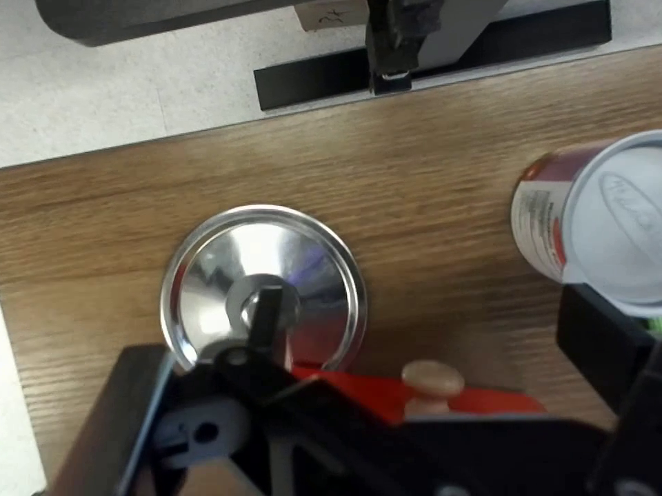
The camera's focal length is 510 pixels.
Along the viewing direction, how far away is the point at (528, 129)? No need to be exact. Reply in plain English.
The point at (528, 129) sits about 24 centimeters away.
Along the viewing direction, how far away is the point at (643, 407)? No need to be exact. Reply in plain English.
The point at (643, 407) sits about 8 centimeters away.
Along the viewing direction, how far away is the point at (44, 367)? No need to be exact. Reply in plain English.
The point at (44, 367) sits about 26 centimeters away.
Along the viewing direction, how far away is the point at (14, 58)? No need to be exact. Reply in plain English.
The point at (14, 58) sits about 103 centimeters away.
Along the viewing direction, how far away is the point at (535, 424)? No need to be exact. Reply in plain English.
The point at (535, 424) sits about 9 centimeters away.
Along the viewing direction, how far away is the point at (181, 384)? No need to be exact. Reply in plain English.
The point at (181, 384) sits about 11 centimeters away.
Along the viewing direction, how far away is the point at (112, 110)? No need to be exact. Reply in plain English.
Approximately 103 centimeters.
